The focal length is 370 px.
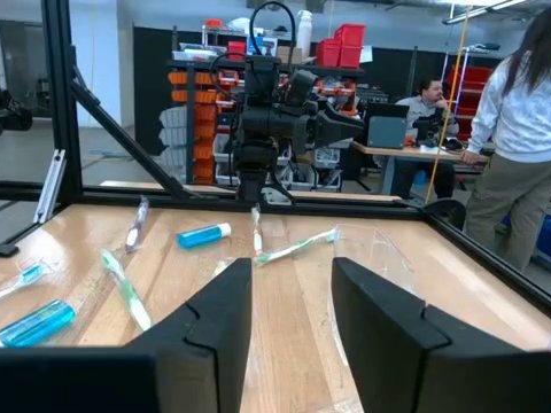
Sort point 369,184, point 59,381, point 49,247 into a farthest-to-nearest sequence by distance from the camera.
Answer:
point 369,184, point 49,247, point 59,381

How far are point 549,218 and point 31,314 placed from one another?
3516mm

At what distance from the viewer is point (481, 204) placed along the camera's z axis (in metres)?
2.097

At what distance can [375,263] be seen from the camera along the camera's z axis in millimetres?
580

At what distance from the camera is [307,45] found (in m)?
2.376

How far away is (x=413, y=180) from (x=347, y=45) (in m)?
1.032

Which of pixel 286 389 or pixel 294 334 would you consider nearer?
pixel 286 389

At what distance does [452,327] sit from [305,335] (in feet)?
1.139

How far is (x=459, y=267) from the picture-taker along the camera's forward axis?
1.933ft

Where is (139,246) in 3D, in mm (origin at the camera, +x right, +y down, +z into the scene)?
(-211, 61, 561)

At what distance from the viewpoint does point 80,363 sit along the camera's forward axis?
0.109 feet

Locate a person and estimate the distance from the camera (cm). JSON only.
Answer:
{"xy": [535, 115], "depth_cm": 177.0}

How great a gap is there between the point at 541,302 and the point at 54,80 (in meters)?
0.828

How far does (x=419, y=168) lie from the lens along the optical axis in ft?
8.582

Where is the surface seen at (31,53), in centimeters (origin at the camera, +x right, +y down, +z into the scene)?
(-287.4, -180.5, 417.6)

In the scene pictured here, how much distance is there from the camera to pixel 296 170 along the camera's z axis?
244.7cm

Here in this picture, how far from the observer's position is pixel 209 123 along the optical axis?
2.741 meters

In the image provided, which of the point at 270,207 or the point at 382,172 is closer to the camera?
the point at 270,207
